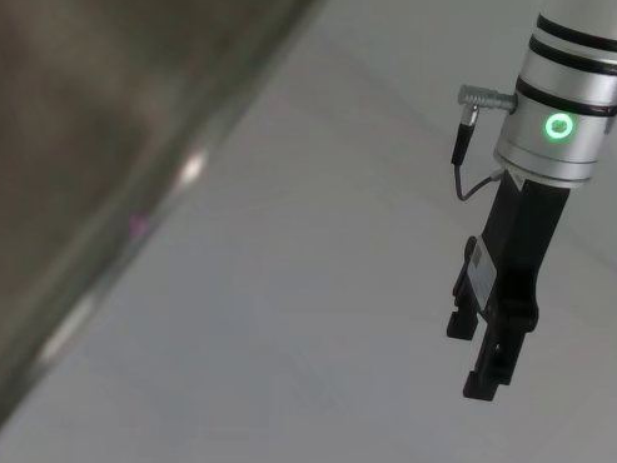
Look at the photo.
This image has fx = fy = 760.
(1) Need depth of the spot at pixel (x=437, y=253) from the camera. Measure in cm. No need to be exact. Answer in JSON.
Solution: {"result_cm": 51}
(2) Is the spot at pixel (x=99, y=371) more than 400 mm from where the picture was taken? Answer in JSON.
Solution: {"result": true}
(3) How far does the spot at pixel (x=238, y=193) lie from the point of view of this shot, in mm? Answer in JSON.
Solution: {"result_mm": 516}
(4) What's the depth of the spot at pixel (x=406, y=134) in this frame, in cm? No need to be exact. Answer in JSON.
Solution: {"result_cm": 52}
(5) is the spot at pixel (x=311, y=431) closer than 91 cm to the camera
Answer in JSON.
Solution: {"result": true}
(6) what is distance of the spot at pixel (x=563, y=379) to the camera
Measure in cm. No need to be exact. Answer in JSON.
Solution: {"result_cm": 51}
